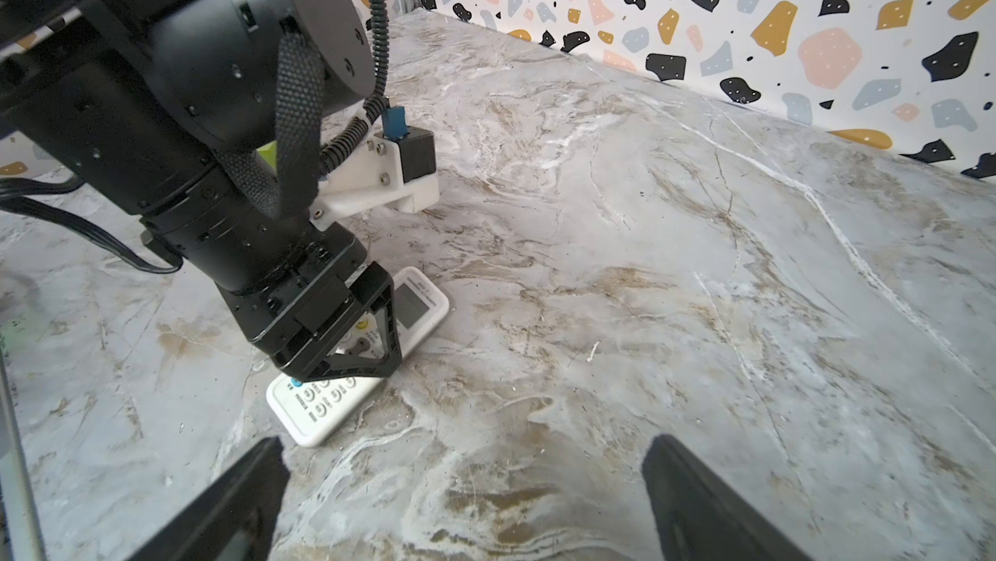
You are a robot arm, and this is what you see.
> How far are the fingers' ends from the remote control at (307, 410)? Give it in cm.
20.1
